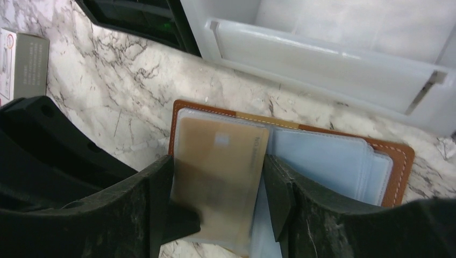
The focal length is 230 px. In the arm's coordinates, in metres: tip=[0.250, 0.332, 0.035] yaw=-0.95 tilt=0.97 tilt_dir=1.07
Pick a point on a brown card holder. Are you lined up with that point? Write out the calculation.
Brown card holder: pixel (399, 151)
Where the gripper would land if it went straight down: (219, 159)
Offset right in the image: about 0.096 m
Offset up in the image: about 0.009 m
Image right, in the arm's axes = (cos(yaw), sin(yaw)) = (cos(-0.95), sin(-0.95)) = (0.582, -0.813)
Image up, in the arm's axes = (-sin(yaw), cos(yaw)) = (0.813, 0.582)
Move = offset right * image right + offset up * image up = 0.096 * (0.582, -0.813) + 0.009 * (0.813, 0.582) = (0.063, -0.073) m
New position = tip + move = (0.250, 0.332) + (0.063, -0.073) = (0.313, 0.259) m
Length of the move = sqrt(0.063^2 + (-0.073)^2) = 0.096 m
Lined up (within 0.02 m)? 0.096 >= 0.02, so no
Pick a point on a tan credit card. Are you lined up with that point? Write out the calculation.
Tan credit card: pixel (219, 147)
Where the gripper would land if it went straight down: (219, 159)
Offset right in the image: about 0.003 m
Offset up in the image: about 0.008 m
Image right, in the arm's axes = (cos(yaw), sin(yaw)) = (cos(-0.95), sin(-0.95)) = (0.582, -0.813)
Image up, in the arm's axes = (-sin(yaw), cos(yaw)) = (0.813, 0.582)
Move = offset right * image right + offset up * image up = 0.003 * (0.582, -0.813) + 0.008 * (0.813, 0.582) = (0.008, 0.002) m
New position = tip + move = (0.250, 0.332) + (0.008, 0.002) = (0.258, 0.334) m
Length of the move = sqrt(0.008^2 + 0.002^2) = 0.008 m
Lined up (within 0.02 m)? 0.008 < 0.02, so yes
